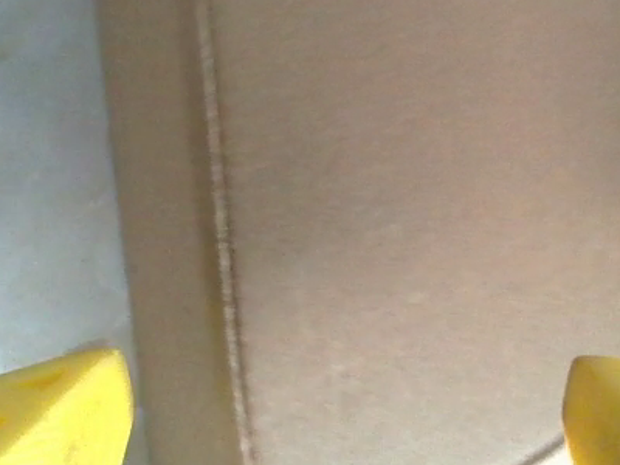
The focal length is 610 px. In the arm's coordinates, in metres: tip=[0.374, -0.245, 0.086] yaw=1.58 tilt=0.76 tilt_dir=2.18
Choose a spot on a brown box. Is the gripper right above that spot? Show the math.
Brown box: pixel (382, 13)
Spot straight below the gripper: (287, 351)
Gap right in the image ≈ 0.019 m
Gap up in the image ≈ 0.061 m
Image right, in the arm's axes = (cos(yaw), sin(yaw)) = (cos(1.58), sin(1.58)) = (-0.009, 1.000)
Image up, in the arm's axes = (-sin(yaw), cos(yaw)) = (-1.000, -0.009)
Move = gap right × image right + gap up × image up = 0.019 × (-0.009, 1.000) + 0.061 × (-1.000, -0.009) = (-0.061, 0.018) m
Target = tip + move = (0.374, -0.245) + (-0.061, 0.018) = (0.313, -0.227) m
Length of the move = √((-0.061)² + 0.018²) = 0.064 m
Lined up (within 0.02 m)? 0.064 ≥ 0.02, so no
